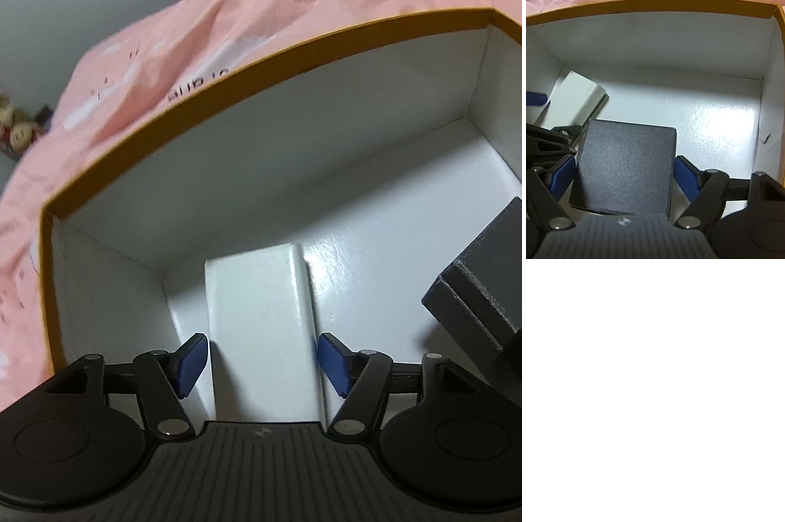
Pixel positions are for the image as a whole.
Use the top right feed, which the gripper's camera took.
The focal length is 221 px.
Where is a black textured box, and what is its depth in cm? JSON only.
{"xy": [629, 168], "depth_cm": 13.3}
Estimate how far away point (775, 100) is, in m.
0.14
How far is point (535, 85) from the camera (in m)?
0.30
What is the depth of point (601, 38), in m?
0.24
